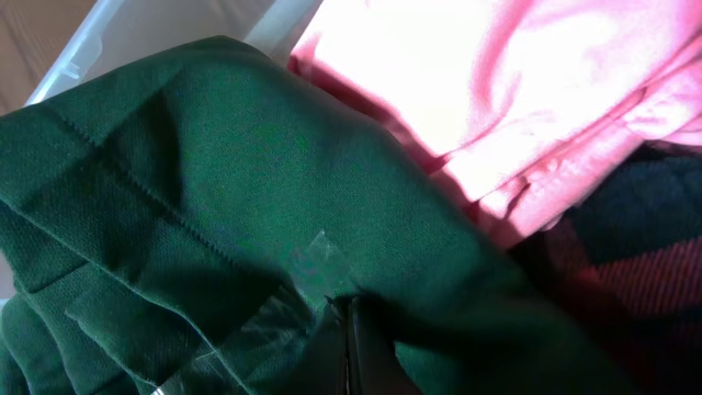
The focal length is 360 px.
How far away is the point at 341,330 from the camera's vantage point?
7.3 cm

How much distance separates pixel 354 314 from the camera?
0.081m

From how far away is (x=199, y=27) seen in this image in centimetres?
29.0

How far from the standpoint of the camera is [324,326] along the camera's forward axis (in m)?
0.075

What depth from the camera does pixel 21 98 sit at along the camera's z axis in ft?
1.293

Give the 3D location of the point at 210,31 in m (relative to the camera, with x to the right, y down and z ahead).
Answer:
(-0.111, -0.133, 0.284)

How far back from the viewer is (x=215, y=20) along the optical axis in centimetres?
28.4

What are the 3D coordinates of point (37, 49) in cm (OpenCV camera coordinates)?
(-34.9, -16.5, 39.7)

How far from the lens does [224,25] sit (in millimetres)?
279

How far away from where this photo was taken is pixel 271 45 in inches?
9.93

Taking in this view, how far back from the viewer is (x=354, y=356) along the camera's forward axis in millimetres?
65
